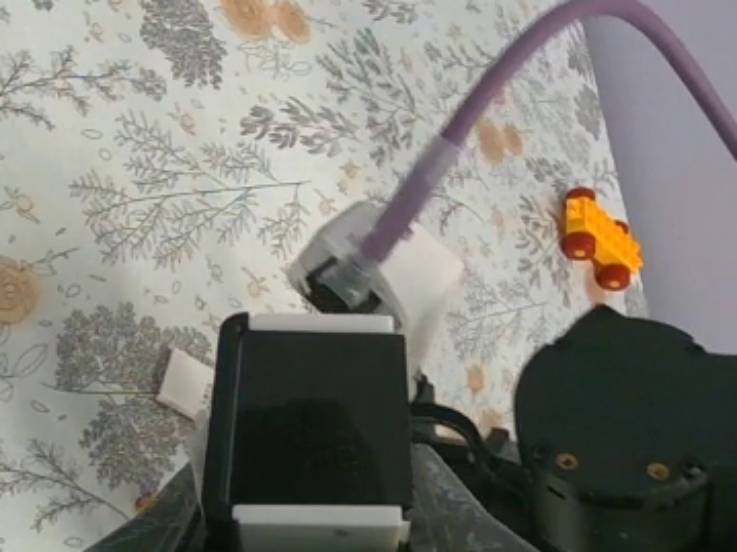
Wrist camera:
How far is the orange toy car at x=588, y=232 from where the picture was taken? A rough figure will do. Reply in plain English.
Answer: Looks like 0.76 m.
